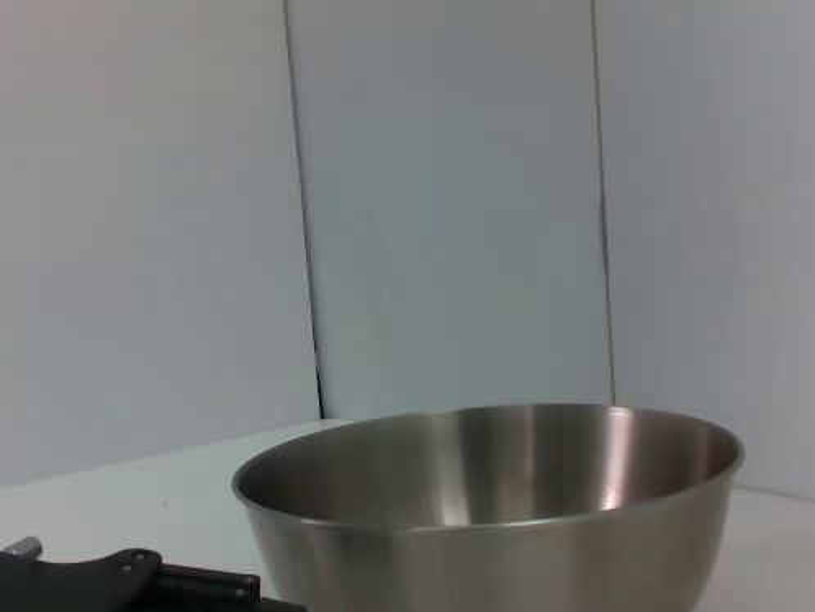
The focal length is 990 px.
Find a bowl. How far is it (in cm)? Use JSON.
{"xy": [491, 549], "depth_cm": 34.7}
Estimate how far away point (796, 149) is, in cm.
59.4
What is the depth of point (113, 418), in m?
0.937
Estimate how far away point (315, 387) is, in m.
1.062
